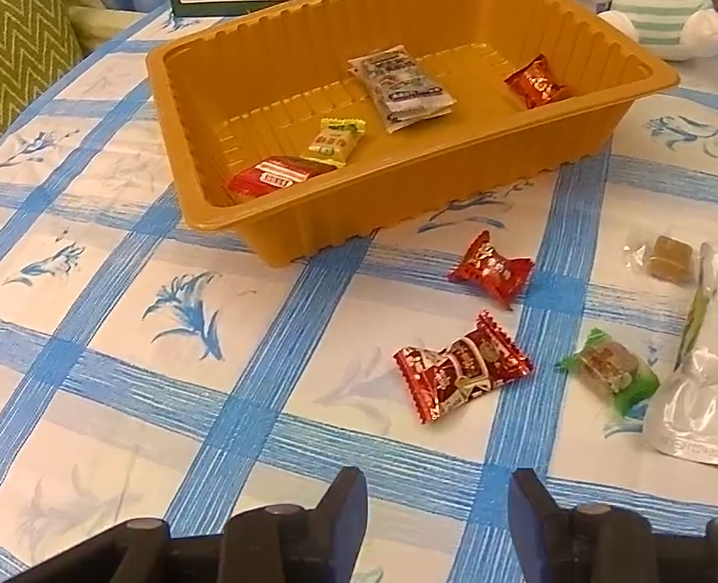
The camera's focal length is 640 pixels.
the spot at (518, 240) z distance from camera: 13.0 inches
the silver pouch at (710, 368) z distance from camera: 9.2 inches
the spot at (4, 255) z distance from camera: 14.9 inches
the spot at (398, 509) z distance from camera: 9.3 inches
the spot at (610, 488) z distance from camera: 9.0 inches
